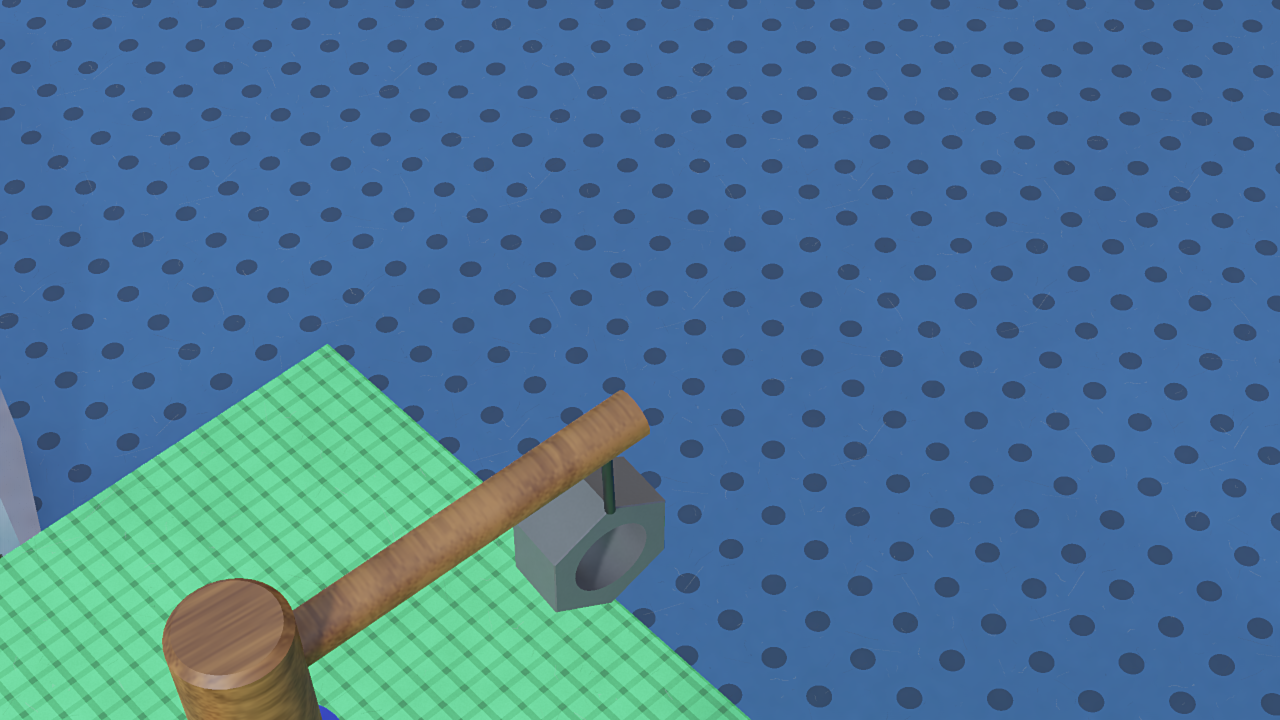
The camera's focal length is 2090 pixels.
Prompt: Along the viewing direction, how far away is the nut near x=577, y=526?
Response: 0.48 meters

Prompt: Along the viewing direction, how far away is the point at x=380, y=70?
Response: 2.34 meters

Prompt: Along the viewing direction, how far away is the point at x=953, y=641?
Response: 1.83 meters

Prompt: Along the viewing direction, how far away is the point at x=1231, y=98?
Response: 2.27 meters

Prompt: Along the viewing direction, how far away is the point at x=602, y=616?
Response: 1.02 meters

